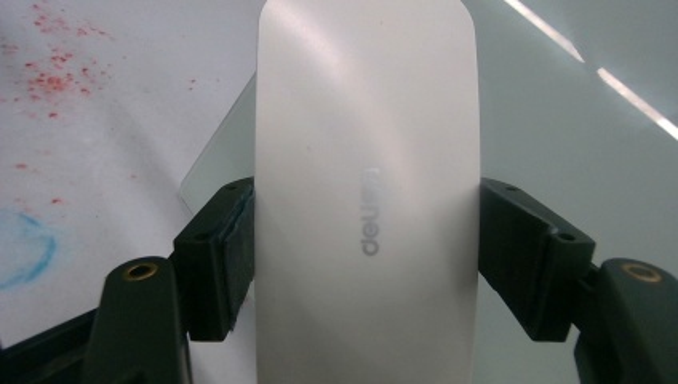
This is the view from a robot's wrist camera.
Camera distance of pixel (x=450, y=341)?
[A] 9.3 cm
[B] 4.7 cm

[A]

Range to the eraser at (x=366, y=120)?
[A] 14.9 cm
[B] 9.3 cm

[B]

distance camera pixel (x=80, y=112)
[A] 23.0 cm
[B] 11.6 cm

[A]

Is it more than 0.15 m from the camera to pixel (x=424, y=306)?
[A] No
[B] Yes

[A]

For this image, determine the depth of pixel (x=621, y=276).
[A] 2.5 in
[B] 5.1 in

[A]

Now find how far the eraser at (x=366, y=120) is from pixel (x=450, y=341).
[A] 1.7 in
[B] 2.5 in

[B]

